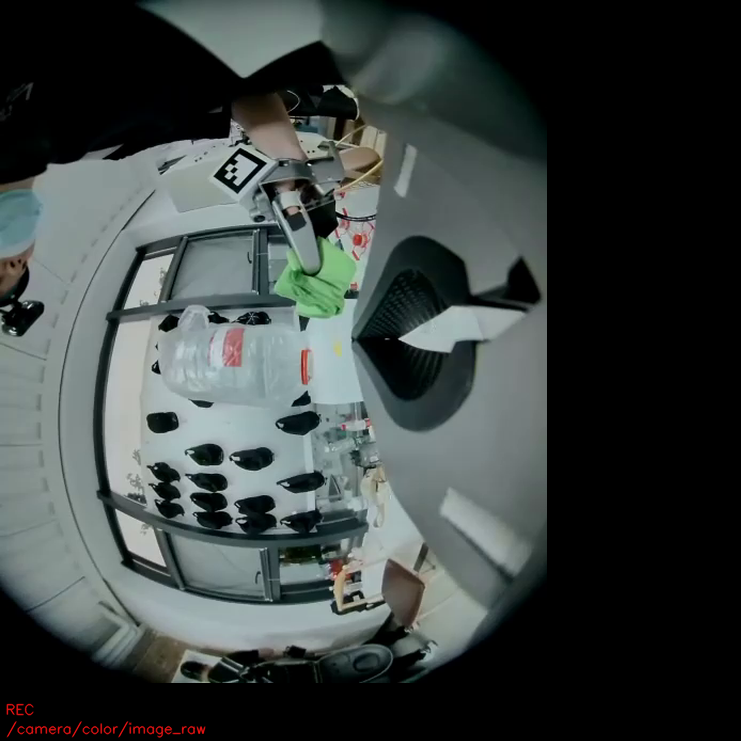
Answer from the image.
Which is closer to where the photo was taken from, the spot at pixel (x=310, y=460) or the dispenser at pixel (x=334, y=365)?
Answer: dispenser at pixel (x=334, y=365)
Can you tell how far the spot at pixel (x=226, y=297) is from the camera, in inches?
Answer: 45.1
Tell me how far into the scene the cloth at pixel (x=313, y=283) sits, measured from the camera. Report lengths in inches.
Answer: 7.0
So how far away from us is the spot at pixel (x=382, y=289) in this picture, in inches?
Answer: 2.6
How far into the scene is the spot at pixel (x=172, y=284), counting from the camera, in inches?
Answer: 48.6
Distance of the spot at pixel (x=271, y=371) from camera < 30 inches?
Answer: Yes.
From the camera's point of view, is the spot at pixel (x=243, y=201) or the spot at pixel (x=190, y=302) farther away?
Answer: spot at pixel (x=190, y=302)
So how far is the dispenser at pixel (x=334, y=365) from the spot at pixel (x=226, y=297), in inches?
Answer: 38.9
